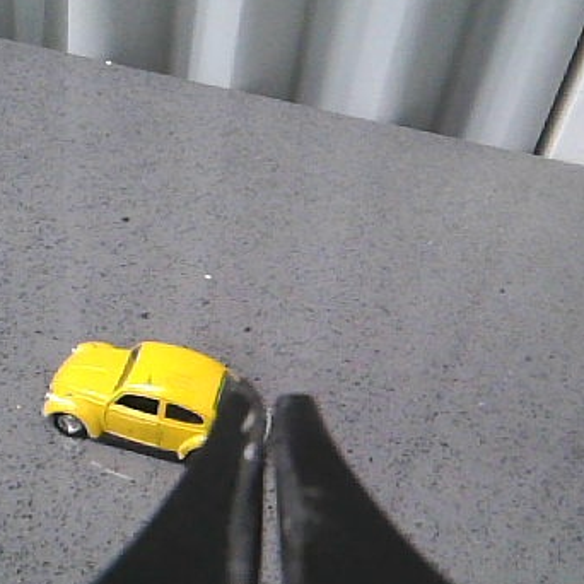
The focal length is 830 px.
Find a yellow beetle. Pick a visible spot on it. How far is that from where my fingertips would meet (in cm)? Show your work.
Where the fingertips would meet: at (274, 449), depth ≈ 11.7 cm
Yellow beetle: at (151, 393), depth ≈ 39.0 cm
Ahead = object depth - fingertip depth = 39.0 - 11.7 = 27.3 cm
Right of the fingertips ≈ -5.6 cm
Down from the fingertips ≈ 4.8 cm
Distance = √(ahead² + right² + down²) = √(27.3² + (-5.6)² + 4.8²) = 28.3 cm
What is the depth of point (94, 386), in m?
0.400
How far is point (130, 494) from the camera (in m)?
0.388
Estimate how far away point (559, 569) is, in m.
0.393
